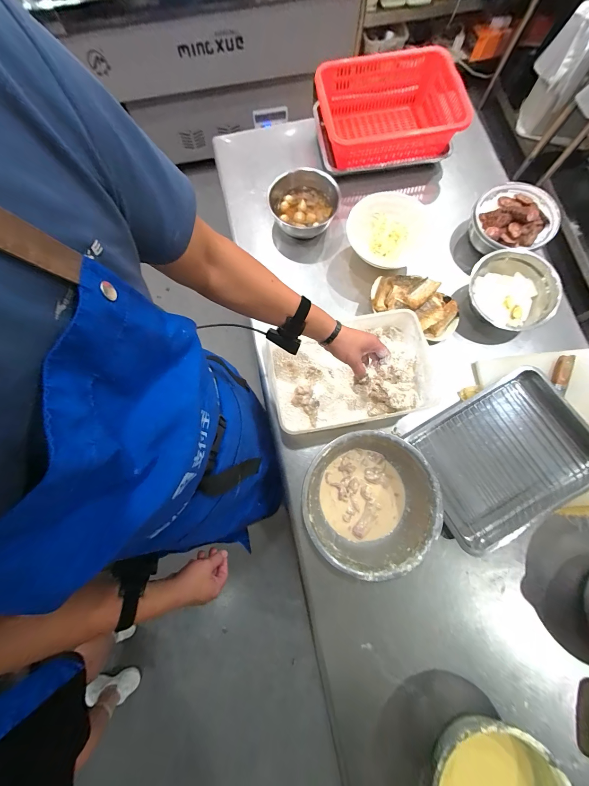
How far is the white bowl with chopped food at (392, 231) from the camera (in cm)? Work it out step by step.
Edge pixels: (345, 229), (429, 229)
Physical size: about 23.2 cm
Size in the image = 429 - 345 = 84 px
Focal length: about 280 px
Depth = focal length * physical size / size in the image = 280 * 23.2 / 84 = 77.3 cm
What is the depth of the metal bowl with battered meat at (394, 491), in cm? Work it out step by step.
Edge pixels: (372, 430), (372, 582)
Physical size: about 33.5 cm
Size in the image = 582 - 430 = 152 px
Depth = focal length * physical size / size in the image = 280 * 33.5 / 152 = 61.7 cm
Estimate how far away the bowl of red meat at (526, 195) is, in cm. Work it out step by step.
Edge pixels: (469, 219), (561, 219)
Physical size: about 24.8 cm
Size in the image = 561 - 469 = 92 px
Depth = focal length * physical size / size in the image = 280 * 24.8 / 92 = 75.5 cm
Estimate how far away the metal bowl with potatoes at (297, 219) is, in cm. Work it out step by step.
Edge pixels: (267, 198), (340, 198)
Physical size: about 20.5 cm
Size in the image = 340 - 267 = 73 px
Depth = focal length * physical size / size in the image = 280 * 20.5 / 73 = 78.6 cm
